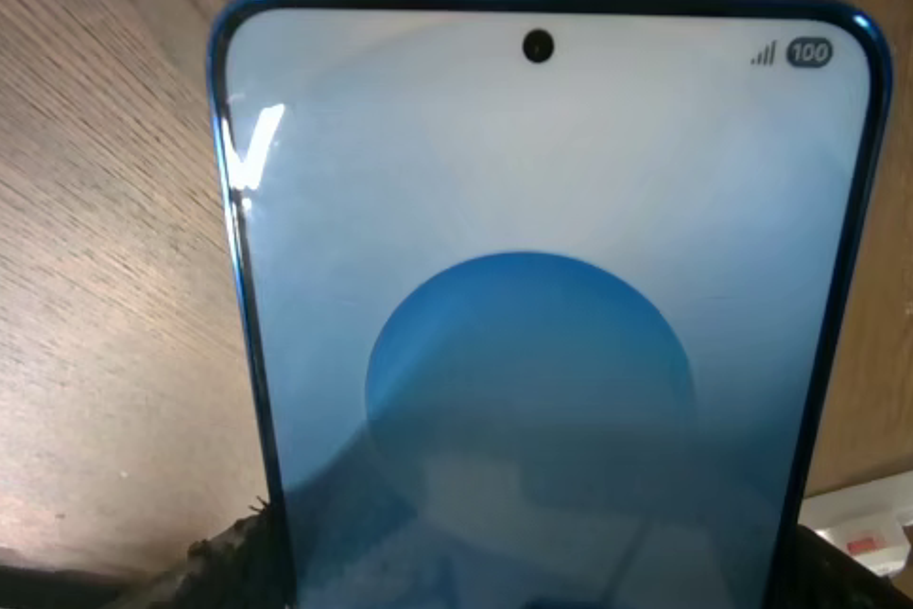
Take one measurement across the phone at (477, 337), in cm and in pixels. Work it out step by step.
True size: about 6.9 cm
Endpoints: (246, 337), (836, 337)
Size in the image = 836 - 246 = 590 px
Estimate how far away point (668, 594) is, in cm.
8.8
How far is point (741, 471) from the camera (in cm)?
7.8
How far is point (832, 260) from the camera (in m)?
0.07
